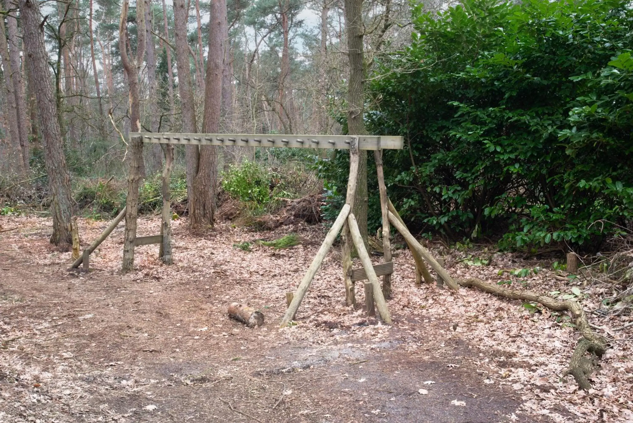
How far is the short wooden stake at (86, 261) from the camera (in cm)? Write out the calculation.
Edge pixels: (86, 249), (85, 272)
True size ≈ 39.2 cm
Size in pixels = √((86 − 85)² + (272 − 249)²) = 23 px
Focal length ≈ 490 px
Depth = focal length × true size ÷ size in pixels = 490 × 39.2 ÷ 23 = 835.1 cm
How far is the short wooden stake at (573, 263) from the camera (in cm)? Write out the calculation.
Edge pixels: (572, 252), (572, 273)
True size ≈ 26.9 cm
Size in pixels = 273 − 252 = 21 px
Depth = focal length × true size ÷ size in pixels = 490 × 26.9 ÷ 21 = 627.7 cm
